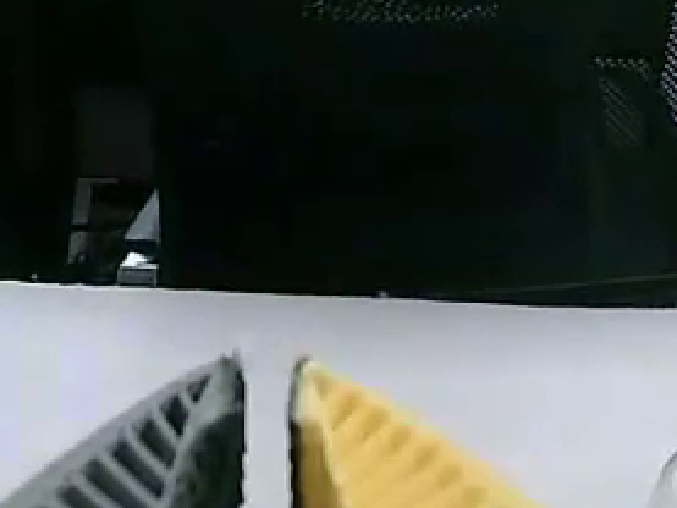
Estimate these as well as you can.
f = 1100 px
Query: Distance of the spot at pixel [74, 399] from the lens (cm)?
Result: I'd estimate 45.9 centimetres.
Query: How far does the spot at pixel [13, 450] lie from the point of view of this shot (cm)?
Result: I'd say 42.5 centimetres.
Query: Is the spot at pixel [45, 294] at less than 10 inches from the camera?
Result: no
